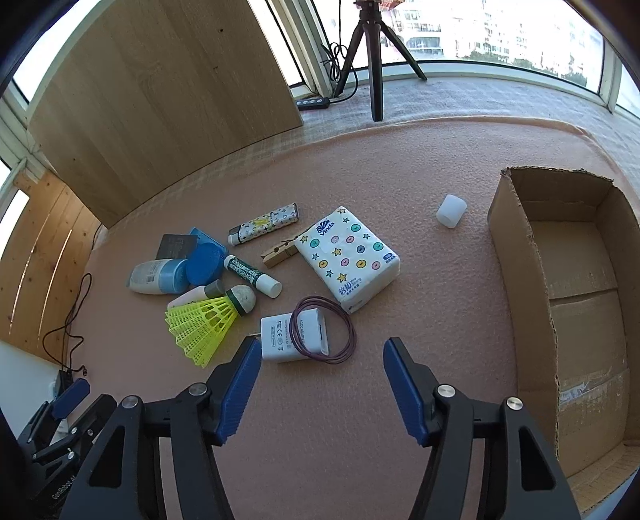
Estimate how far the point at (218, 79) lies from the point at (459, 402) in the physical scene. Answer in meters.
Straight line: 0.424 meters.
What's the camera's distance to the point at (378, 231) in meters?
About 0.212 meters from the camera.
What is the true 3D distance from the point at (378, 231) to the point at (374, 111) in meters?
Roughly 0.200 meters.
Depth to the point at (459, 402), please. Answer in meters.
Somewhere near 0.064 meters.
depth of the point at (383, 337)
Answer in meters.
It's roughly 0.174 meters from the lens.
Would you say the point at (227, 125) or the point at (218, 79) is farther from the camera?
The point at (227, 125) is further away.
